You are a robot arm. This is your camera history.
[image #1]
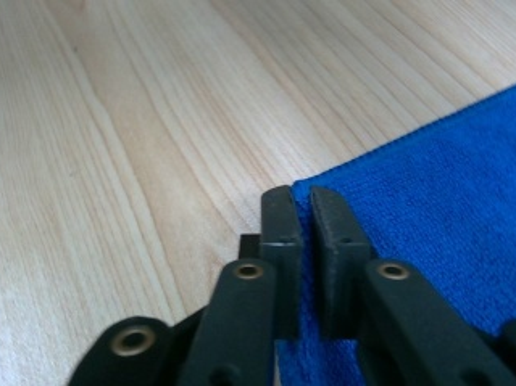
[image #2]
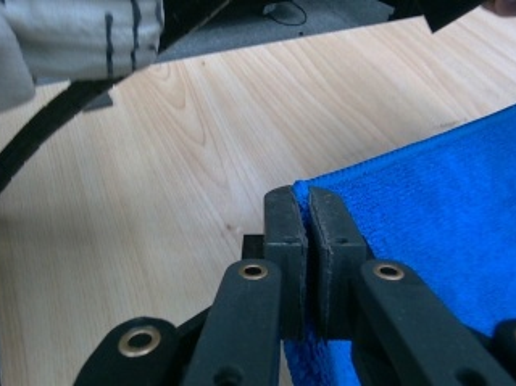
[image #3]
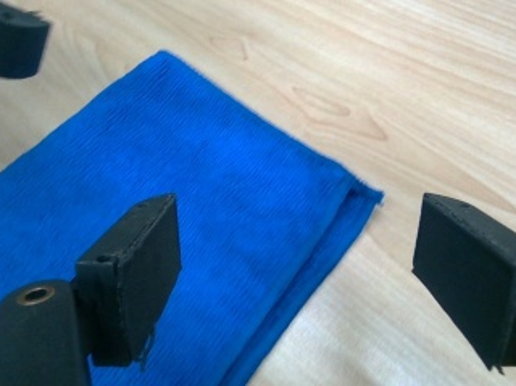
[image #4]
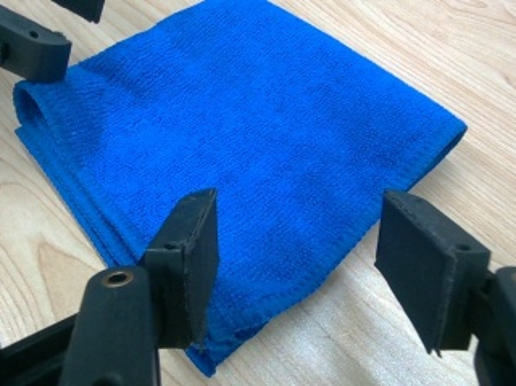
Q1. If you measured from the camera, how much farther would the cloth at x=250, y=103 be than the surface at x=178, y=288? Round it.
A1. I'd say 0.09 meters.

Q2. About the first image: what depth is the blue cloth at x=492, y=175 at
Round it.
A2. Depth: 0.12 meters.

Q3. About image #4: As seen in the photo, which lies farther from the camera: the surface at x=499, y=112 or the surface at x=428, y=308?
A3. The surface at x=499, y=112 sits farther back.

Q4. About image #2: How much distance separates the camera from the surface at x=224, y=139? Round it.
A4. I'd estimate 0.24 meters.

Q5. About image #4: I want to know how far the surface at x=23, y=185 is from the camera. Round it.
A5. It's about 0.17 meters away.

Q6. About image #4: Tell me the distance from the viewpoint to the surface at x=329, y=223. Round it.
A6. The camera is 0.13 meters from the surface at x=329, y=223.

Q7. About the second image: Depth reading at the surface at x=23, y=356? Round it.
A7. Close to 0.15 meters.

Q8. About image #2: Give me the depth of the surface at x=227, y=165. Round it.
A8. 0.23 meters, roughly.

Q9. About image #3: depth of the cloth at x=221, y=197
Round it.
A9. The camera is 0.17 meters from the cloth at x=221, y=197.

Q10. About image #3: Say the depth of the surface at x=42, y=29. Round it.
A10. Looks like 0.12 meters.

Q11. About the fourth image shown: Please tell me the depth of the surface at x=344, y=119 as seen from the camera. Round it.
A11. Its depth is about 0.15 meters.

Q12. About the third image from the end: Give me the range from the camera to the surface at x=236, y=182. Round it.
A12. Somewhere near 0.22 meters.

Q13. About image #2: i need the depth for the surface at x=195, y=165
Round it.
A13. 0.23 meters or so.

